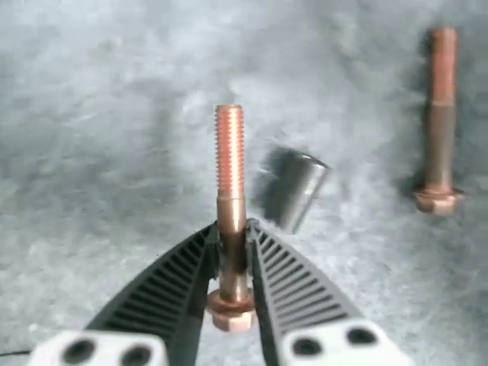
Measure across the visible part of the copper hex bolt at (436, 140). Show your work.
Real size ≈ 7.4 cm
Edges: (432, 32), (439, 215)
Size in the image = √((439 - 432)² + (215 - 32)²) = 183 px
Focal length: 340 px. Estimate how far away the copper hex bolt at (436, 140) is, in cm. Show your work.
Distance = focal length · real size / size in the image = 340 · 7.4 / 183 = 13.7 cm
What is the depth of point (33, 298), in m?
0.185
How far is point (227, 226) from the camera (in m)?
0.125
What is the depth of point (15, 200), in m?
0.169
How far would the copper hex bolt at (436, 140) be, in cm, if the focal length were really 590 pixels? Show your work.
Distance = focal length · real size / size in the image = 590 · 7.4 / 183 = 23.9 cm
